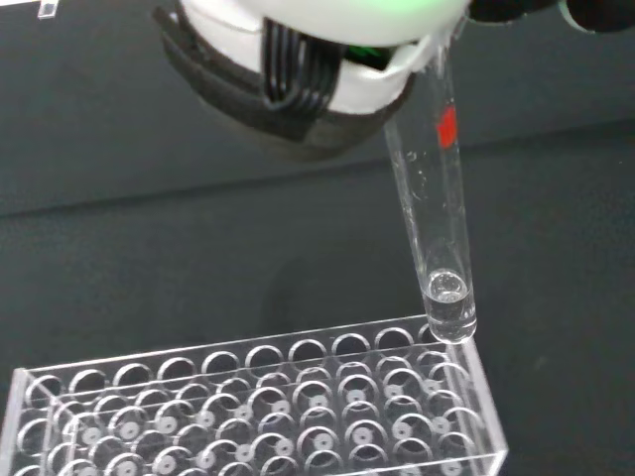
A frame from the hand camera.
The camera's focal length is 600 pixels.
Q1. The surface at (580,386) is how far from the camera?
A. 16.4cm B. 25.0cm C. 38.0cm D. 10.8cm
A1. C

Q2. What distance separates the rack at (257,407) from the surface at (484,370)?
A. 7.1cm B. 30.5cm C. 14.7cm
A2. C

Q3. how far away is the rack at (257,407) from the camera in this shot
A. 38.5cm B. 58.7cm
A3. A

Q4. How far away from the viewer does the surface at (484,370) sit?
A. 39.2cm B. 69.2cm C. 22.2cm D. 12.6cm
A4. A

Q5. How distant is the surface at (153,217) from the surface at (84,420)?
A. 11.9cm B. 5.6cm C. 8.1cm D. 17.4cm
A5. D

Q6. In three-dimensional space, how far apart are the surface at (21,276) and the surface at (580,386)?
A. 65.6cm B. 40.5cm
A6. B

